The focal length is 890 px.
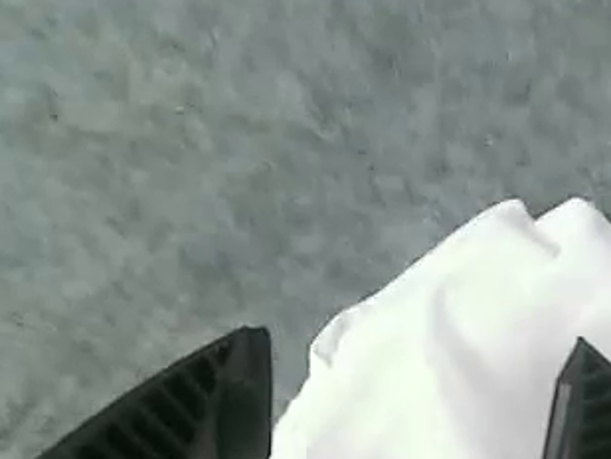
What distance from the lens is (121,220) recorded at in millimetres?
244

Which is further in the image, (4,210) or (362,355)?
(4,210)

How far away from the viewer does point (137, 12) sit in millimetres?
259

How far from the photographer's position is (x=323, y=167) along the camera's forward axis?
0.783 ft

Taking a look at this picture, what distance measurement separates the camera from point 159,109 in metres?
0.251

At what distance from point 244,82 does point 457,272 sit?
0.266 ft

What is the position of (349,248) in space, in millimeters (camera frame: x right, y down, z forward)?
(11, 5, 232)

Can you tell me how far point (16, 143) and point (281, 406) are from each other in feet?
0.350

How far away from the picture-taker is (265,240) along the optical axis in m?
0.237

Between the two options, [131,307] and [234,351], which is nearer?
[234,351]

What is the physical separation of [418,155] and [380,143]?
1.1 centimetres

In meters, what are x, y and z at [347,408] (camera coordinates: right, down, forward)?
(0.010, 0.042, 0.210)

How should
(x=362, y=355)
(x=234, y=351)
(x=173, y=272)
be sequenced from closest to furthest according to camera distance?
(x=234, y=351) < (x=362, y=355) < (x=173, y=272)

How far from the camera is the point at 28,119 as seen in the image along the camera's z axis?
25.6 centimetres

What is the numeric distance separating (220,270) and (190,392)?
0.392ft

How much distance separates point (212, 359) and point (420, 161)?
0.123 meters

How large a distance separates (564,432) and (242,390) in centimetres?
4.2

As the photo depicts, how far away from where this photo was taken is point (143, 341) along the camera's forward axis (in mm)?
236

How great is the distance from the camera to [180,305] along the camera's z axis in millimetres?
236

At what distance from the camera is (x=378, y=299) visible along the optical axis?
22.4 centimetres

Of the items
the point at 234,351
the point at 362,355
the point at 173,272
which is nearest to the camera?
the point at 234,351

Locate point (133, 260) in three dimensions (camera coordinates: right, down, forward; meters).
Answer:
(-0.046, 0.008, 0.241)

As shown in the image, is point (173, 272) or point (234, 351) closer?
point (234, 351)
